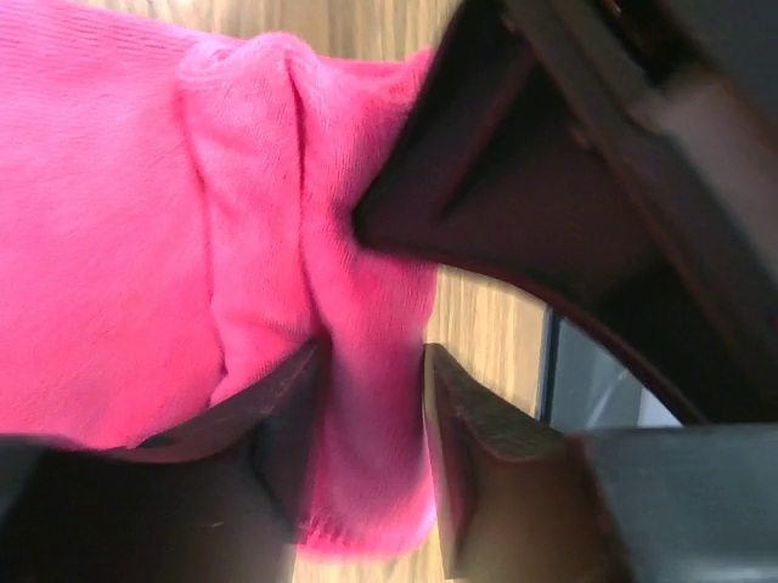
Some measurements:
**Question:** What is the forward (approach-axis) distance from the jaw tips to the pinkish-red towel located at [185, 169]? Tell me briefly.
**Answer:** 27 mm forward.

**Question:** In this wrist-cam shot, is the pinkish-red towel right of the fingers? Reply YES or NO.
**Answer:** NO

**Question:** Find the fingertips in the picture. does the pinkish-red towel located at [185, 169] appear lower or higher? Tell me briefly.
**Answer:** In the picture, the pinkish-red towel located at [185, 169] appears higher than the fingertips.

